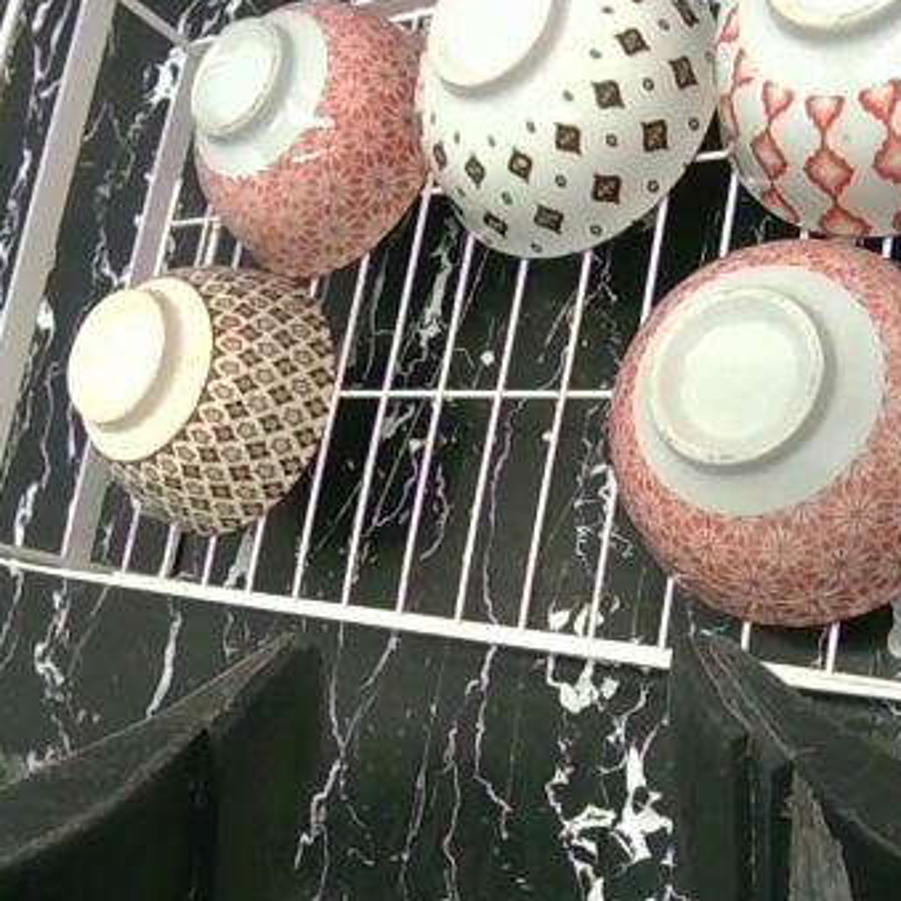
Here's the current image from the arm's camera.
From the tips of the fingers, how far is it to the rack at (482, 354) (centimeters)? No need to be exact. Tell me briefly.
31 centimetres from the fingertips.

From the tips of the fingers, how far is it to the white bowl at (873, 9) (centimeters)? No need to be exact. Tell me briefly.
22 centimetres from the fingertips.

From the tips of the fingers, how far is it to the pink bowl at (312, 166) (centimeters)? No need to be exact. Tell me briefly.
30 centimetres from the fingertips.

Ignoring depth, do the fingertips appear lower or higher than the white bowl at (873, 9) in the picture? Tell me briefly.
In the picture, the fingertips appear lower than the white bowl at (873, 9).

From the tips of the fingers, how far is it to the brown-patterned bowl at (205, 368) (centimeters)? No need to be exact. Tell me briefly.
28 centimetres from the fingertips.

